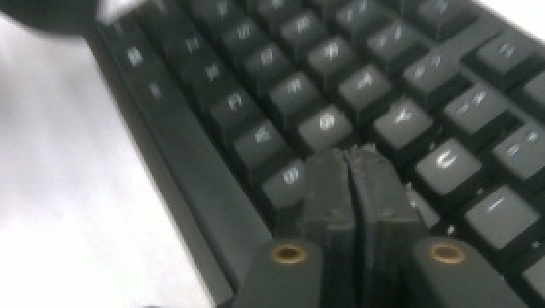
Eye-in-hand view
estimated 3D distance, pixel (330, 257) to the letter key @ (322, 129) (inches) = 2.6
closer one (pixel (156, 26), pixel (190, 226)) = pixel (190, 226)
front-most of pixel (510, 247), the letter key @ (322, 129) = pixel (510, 247)
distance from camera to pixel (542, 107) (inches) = 4.6
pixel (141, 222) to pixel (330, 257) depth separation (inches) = 3.4
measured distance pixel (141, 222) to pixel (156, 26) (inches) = 3.3
